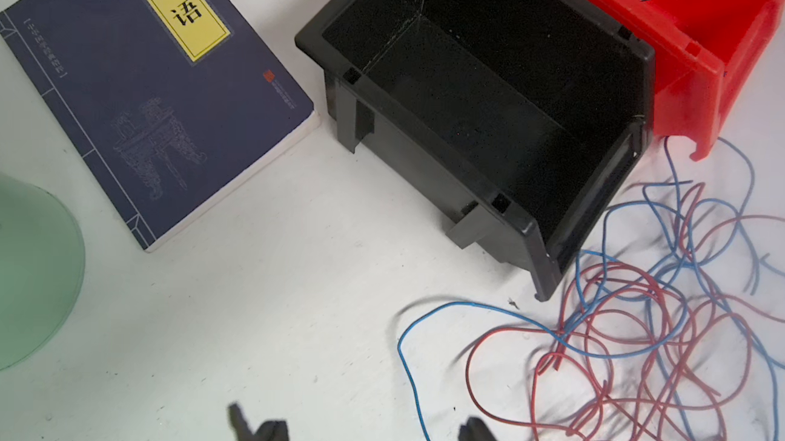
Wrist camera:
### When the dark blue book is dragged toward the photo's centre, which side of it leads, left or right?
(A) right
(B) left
(A)

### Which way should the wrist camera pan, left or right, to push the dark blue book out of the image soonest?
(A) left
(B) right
(B)

